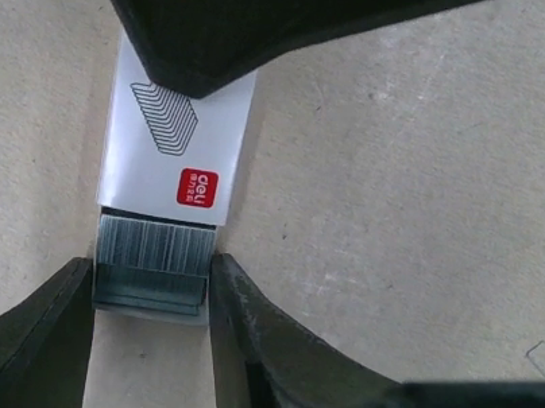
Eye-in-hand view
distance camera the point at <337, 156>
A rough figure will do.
150 mm
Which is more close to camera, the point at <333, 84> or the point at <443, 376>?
the point at <333, 84>
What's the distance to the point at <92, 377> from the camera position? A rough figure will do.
156 mm
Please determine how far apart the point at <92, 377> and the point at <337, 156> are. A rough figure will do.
89 mm
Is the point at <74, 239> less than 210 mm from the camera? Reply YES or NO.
YES
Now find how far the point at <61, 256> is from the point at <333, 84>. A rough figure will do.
82 mm
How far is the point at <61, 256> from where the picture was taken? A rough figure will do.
145 mm
